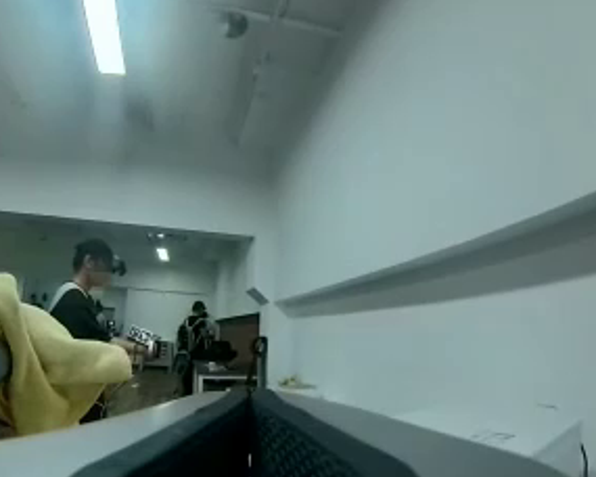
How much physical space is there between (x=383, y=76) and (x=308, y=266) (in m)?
1.31

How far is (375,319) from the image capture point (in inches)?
65.93

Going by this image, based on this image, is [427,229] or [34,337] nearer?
[34,337]

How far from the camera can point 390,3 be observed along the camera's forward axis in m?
1.38

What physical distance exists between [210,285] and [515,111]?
467.3 centimetres

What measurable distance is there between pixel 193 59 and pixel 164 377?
445.0 cm

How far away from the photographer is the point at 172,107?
2.70m

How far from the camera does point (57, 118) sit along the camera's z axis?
2.53m

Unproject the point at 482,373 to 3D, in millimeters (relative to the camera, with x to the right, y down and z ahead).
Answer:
(650, 464, 1007)

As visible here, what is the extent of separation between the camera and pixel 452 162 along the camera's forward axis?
40.78 inches

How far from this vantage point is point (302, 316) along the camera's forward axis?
105.09 inches

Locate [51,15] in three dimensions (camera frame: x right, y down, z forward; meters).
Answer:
(-1.625, -1.543, 1.471)

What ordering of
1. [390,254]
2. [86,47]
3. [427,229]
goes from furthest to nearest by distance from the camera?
[86,47]
[390,254]
[427,229]

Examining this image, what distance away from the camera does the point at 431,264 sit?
1322mm

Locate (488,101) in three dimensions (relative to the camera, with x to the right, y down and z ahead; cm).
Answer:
(59.9, -41.5, 88.3)

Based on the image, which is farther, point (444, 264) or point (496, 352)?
point (444, 264)

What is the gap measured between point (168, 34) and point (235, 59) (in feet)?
1.78

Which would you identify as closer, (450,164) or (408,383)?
(450,164)

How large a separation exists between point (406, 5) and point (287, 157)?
1.82 meters

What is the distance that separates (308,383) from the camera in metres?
2.37

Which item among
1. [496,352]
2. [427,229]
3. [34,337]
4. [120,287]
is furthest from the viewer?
[120,287]

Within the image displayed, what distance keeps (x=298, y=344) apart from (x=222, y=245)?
2.51 metres

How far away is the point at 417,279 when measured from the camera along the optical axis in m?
1.41
